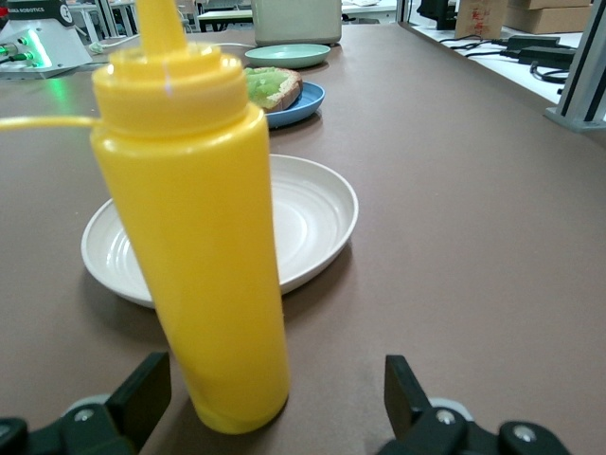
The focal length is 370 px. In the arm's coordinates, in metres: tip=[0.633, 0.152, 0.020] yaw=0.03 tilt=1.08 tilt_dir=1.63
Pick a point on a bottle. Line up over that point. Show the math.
Bottle: at (198, 246)
Spot straight below the gripper: (281, 362)
Error right in the picture: about -0.015 m
Error up in the picture: about -0.019 m, ignoring height (the point only appears above the landing spot because of the viewpoint)
Picture right, in the arm's axes = (cos(yaw), sin(yaw)) = (cos(0.03), sin(0.03)) = (1.000, 0.030)
Picture up, in the arm's axes = (-sin(yaw), cos(yaw)) = (-0.030, 1.000)
Move = error right * picture right + error up * picture up = -0.015 * (1.000, 0.030) + (-0.019) * (-0.030, 1.000) = (-0.014, -0.019) m
New position = tip + move = (0.633, 0.152) + (-0.014, -0.019) = (0.619, 0.133) m
Length of the move = sqrt((-0.014)^2 + (-0.019)^2) = 0.024 m
Lined up to begin with (within 0.02 m)? 0.024 >= 0.02, so no
